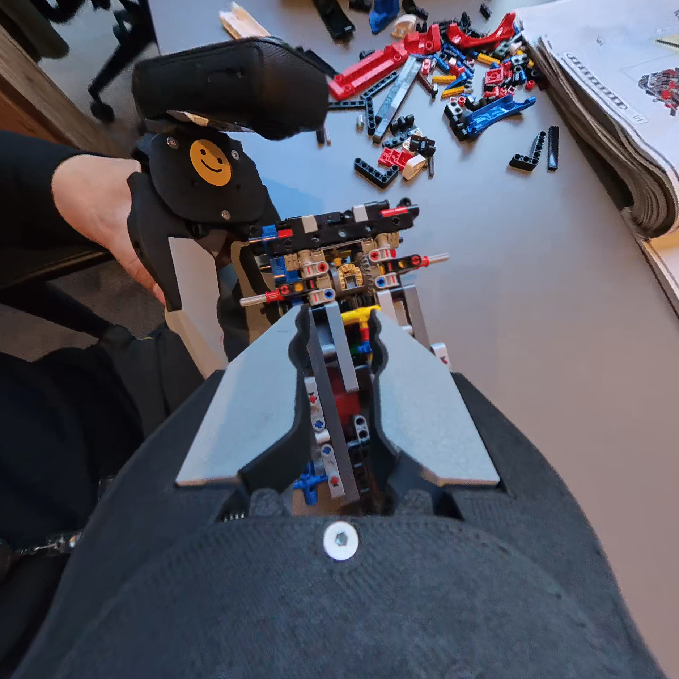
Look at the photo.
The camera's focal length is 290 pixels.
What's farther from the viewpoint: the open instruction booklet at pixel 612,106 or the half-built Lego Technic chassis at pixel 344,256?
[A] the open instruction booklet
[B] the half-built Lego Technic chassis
A
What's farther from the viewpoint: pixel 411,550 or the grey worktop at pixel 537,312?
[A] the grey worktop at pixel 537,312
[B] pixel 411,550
A
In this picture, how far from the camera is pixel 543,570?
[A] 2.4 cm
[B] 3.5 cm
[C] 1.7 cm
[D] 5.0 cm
D
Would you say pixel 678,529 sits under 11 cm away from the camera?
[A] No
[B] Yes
A
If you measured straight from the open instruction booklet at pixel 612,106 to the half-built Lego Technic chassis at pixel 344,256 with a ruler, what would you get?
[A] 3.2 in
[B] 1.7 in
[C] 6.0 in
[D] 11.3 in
D
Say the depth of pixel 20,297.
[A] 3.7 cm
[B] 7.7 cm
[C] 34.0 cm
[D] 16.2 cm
C
